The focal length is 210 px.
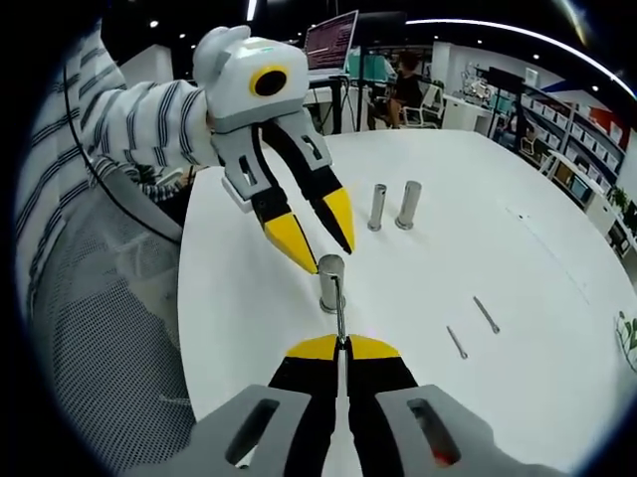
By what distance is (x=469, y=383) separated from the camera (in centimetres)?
13.3

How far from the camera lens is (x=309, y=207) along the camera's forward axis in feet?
1.012

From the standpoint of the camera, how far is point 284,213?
0.137m

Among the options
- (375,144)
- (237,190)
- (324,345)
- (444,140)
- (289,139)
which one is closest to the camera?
(324,345)

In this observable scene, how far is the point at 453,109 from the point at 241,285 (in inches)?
143.53

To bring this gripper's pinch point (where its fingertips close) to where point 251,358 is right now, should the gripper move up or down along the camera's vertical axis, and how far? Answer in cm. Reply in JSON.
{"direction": "down", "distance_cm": 4.3}

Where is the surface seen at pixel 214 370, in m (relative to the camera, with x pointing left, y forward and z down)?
(0.111, 0.149, 0.119)

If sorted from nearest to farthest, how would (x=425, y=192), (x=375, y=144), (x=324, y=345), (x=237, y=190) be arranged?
1. (x=324, y=345)
2. (x=237, y=190)
3. (x=425, y=192)
4. (x=375, y=144)

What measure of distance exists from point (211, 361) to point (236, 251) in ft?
0.461

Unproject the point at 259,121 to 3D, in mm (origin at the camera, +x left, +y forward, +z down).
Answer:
(58, 140, -96)

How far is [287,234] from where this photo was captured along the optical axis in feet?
0.447

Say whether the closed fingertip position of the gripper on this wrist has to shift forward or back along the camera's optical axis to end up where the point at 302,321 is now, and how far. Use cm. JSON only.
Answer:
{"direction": "forward", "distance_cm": 6.4}

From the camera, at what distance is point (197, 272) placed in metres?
0.228

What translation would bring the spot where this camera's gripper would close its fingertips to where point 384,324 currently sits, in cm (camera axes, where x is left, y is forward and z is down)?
(-4.5, 6.0, 1.5)

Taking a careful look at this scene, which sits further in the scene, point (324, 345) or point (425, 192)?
point (425, 192)

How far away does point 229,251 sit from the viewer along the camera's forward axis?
0.823 feet

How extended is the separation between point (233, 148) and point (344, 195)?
92mm

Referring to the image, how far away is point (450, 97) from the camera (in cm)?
244.9

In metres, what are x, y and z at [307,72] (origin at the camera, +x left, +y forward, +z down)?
(0.018, 0.111, -0.120)

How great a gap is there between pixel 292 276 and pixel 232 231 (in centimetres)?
12.4

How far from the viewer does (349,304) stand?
0.660 feet

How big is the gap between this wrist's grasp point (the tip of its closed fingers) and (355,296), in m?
0.085

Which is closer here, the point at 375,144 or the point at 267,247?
the point at 267,247

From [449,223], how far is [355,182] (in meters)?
0.172

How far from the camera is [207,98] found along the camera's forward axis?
0.102 metres

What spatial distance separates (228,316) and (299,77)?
223 millimetres

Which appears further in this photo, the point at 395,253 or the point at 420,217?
the point at 420,217
